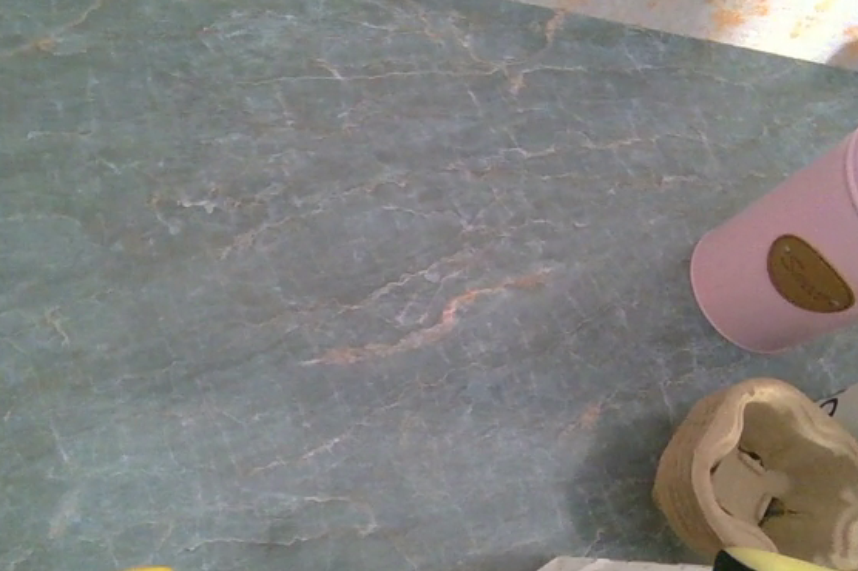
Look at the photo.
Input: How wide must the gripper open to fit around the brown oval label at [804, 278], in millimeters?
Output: 33 mm
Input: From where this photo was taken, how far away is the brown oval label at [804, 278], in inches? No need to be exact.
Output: 14 in
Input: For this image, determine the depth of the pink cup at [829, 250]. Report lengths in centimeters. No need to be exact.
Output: 34 cm
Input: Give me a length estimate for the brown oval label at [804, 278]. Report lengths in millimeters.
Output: 55 mm
